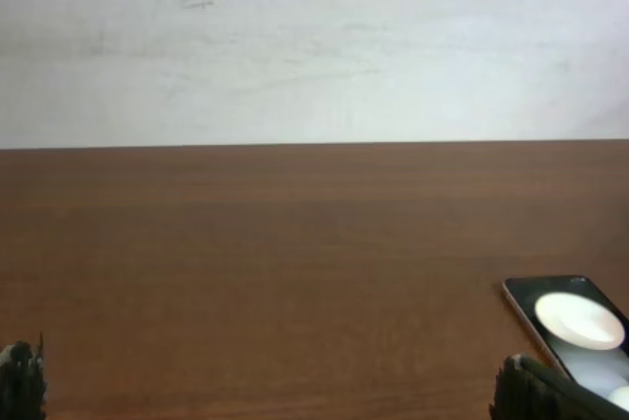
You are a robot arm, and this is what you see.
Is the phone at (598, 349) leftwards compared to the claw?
No
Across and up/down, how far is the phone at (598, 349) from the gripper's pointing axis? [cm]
Right: 21.6 centimeters / down: 15.6 centimeters
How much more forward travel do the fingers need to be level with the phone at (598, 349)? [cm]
17.8 centimeters
